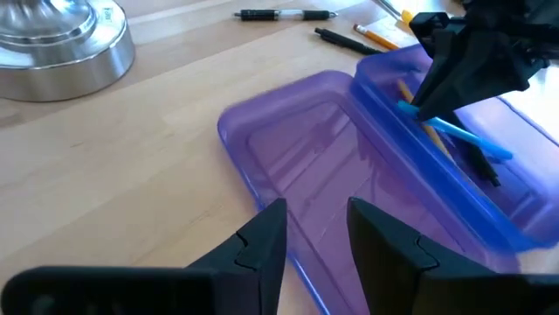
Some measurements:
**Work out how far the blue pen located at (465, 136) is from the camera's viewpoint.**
10.9 inches

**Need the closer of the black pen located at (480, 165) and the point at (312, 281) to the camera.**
the point at (312, 281)

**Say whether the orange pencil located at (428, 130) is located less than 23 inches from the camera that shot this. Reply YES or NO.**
YES

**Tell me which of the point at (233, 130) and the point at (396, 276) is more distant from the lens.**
the point at (233, 130)

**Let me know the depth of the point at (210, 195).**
8.3 inches

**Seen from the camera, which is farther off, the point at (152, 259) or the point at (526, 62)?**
the point at (526, 62)

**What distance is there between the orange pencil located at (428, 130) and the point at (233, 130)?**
7.6 inches

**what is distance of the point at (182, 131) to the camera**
9.3 inches

